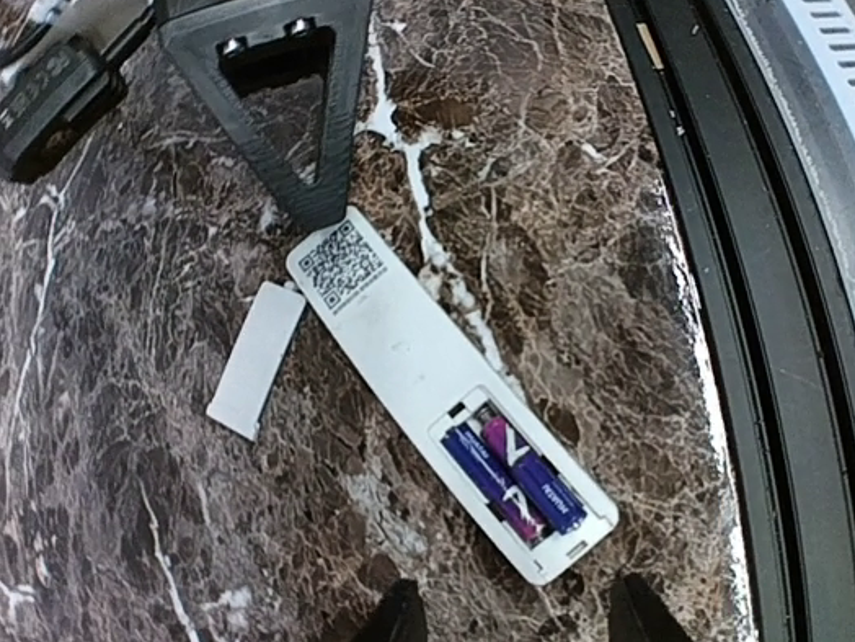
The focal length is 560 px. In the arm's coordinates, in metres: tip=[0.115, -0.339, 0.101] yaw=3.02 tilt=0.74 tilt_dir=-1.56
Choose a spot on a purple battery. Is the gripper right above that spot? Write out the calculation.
Purple battery: pixel (465, 448)
Going straight down, the gripper lands at: (544, 552)
Gap right in the image ≈ -0.024 m
Gap up in the image ≈ 0.033 m
Image right, in the arm's axes = (cos(yaw), sin(yaw)) = (cos(3.02), sin(3.02)) = (-0.993, 0.121)
Image up, in the arm's axes = (-sin(yaw), cos(yaw)) = (-0.121, -0.993)
Move = gap right * image right + gap up * image up = -0.024 * (-0.993, 0.121) + 0.033 * (-0.121, -0.993) = (0.020, -0.036) m
Goal = tip + move = (0.115, -0.339) + (0.020, -0.036) = (0.135, -0.375) m
Distance to move = sqrt(0.020^2 + (-0.036)^2) = 0.041 m
Lined up (within 0.02 m)? 0.041 >= 0.02, so no
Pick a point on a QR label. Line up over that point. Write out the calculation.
QR label: pixel (343, 265)
Going straight down, the gripper lands at: (544, 552)
Gap right in the image ≈ -0.068 m
Gap up in the image ≈ 0.096 m
Image right, in the arm's axes = (cos(yaw), sin(yaw)) = (cos(3.02), sin(3.02)) = (-0.993, 0.121)
Image up, in the arm's axes = (-sin(yaw), cos(yaw)) = (-0.121, -0.993)
Move = gap right * image right + gap up * image up = -0.068 * (-0.993, 0.121) + 0.096 * (-0.121, -0.993) = (0.056, -0.104) m
Goal = tip + move = (0.115, -0.339) + (0.056, -0.104) = (0.171, -0.443) m
Distance to move = sqrt(0.056^2 + (-0.104)^2) = 0.118 m
Lined up before moving (within 0.02 m)? 0.118 >= 0.02, so no
